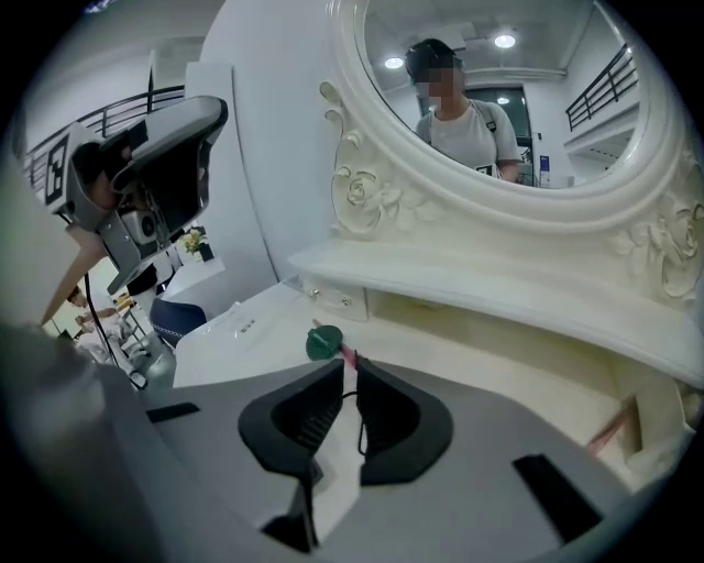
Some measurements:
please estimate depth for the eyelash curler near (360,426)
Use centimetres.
about 12.7 centimetres

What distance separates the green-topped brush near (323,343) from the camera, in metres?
about 0.205 metres

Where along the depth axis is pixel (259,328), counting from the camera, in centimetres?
about 27.3 centimetres

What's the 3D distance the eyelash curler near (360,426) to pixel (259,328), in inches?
about 9.2 inches

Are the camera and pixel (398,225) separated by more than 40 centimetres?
nope

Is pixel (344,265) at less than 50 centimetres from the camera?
yep

